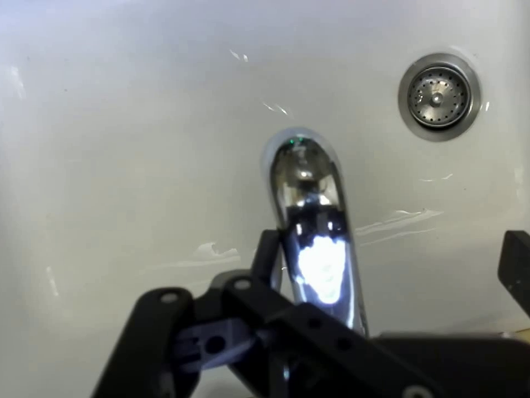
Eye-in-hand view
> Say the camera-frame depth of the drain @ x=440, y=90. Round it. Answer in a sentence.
Along the camera's viewing axis, the drain @ x=440, y=90 is 52 cm out.
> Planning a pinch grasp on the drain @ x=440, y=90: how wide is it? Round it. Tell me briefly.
Width-wise, the drain @ x=440, y=90 comes in at 11 cm.
